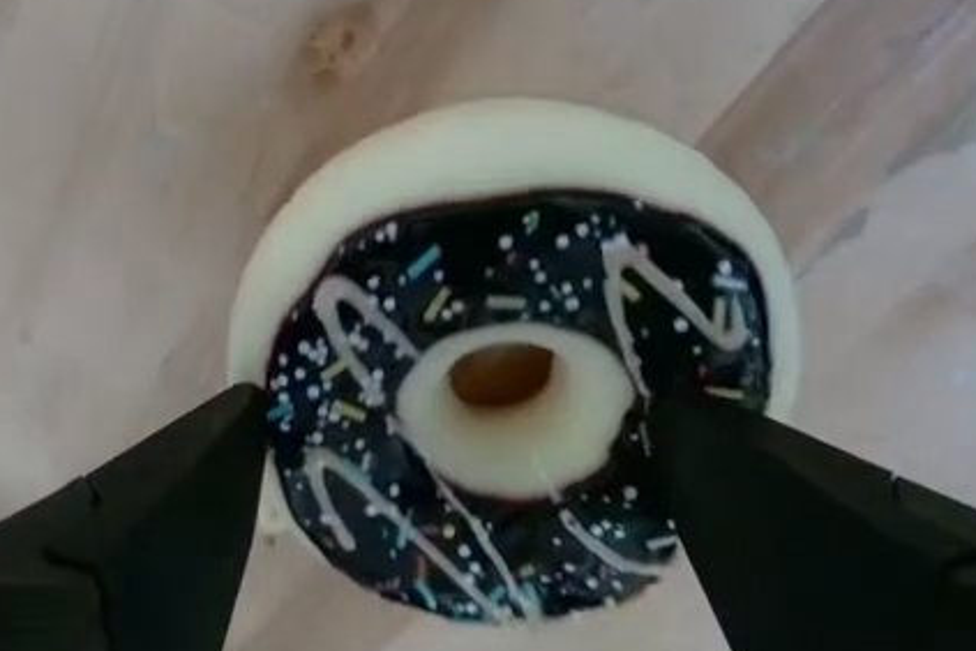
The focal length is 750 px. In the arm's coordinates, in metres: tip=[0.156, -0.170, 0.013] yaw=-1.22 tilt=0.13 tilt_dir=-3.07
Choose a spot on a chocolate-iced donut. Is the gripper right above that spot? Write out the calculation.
Chocolate-iced donut: at (508, 398)
Where the gripper would land: (456, 408)
Offset right in the picture ~ 0.008 m
Offset up in the picture ~ 0.000 m
Picture right, in the arm's axes = (cos(yaw), sin(yaw)) = (cos(-1.22), sin(-1.22)) = (0.344, -0.939)
Picture up, in the arm's axes = (-sin(yaw), cos(yaw)) = (0.939, 0.344)
Move = offset right * picture right + offset up * picture up = 0.008 * (0.344, -0.939) + 0.000 * (0.939, 0.344) = (0.003, -0.008) m
Target = tip + move = (0.156, -0.170) + (0.003, -0.008) = (0.159, -0.178) m
Length of the move = sqrt(0.003**2 + (-0.008)**2) = 0.009 m
Lined up (within 0.02 m)? 0.009 < 0.02, so yes
